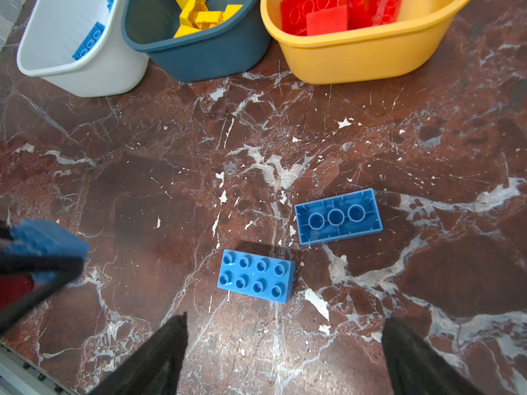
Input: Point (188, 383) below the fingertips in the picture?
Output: Yes.
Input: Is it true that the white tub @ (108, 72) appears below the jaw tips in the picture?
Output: No.
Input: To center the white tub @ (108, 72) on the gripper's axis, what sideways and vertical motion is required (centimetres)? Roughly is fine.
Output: 21 centimetres to the left, 10 centimetres up.
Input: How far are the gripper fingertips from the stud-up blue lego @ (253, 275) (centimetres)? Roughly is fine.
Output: 10 centimetres.
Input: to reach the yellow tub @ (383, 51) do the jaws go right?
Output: Yes.
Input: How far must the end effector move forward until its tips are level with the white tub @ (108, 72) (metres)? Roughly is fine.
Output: 0.25 metres.
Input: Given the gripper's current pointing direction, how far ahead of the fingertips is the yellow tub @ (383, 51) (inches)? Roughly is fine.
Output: 6 inches.
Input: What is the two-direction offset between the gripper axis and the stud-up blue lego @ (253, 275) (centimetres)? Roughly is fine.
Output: 2 centimetres to the left, 5 centimetres down.
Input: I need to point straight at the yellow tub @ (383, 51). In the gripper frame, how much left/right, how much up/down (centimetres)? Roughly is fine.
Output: 8 centimetres to the right, 11 centimetres up.
